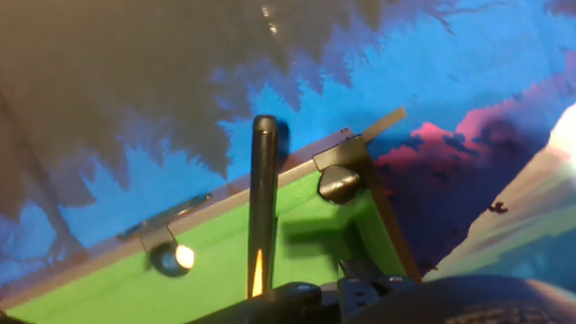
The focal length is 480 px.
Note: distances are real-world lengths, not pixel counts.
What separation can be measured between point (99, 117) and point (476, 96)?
325 mm

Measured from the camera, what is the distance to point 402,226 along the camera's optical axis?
0.433m

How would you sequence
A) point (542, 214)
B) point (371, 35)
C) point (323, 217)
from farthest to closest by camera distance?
point (542, 214) → point (371, 35) → point (323, 217)

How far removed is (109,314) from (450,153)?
1.052ft

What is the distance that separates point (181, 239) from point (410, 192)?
0.664 feet

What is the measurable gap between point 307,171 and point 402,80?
12.6cm

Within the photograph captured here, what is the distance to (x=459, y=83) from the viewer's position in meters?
0.409

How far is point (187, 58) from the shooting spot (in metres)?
0.407

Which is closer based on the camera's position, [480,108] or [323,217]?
[323,217]

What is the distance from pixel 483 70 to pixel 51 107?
0.370m

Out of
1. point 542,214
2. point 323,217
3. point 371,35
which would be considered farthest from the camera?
point 542,214

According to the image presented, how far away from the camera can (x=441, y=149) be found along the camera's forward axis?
0.420 metres

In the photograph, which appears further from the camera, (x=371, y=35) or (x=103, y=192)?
(x=103, y=192)

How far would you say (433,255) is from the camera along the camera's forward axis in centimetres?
43.8

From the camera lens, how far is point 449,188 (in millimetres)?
426

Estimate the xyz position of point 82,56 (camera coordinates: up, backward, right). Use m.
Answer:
(0.090, -0.408, -0.176)

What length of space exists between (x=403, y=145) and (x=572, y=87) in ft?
0.476

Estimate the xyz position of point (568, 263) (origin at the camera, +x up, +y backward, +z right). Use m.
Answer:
(-0.091, -0.437, 0.250)

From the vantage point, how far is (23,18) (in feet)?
1.318

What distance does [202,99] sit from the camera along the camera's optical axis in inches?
16.30

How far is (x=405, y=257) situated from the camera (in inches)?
14.24

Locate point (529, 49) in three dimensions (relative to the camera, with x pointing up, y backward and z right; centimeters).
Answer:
(9.3, -40.2, 19.9)

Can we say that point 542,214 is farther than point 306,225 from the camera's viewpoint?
Yes
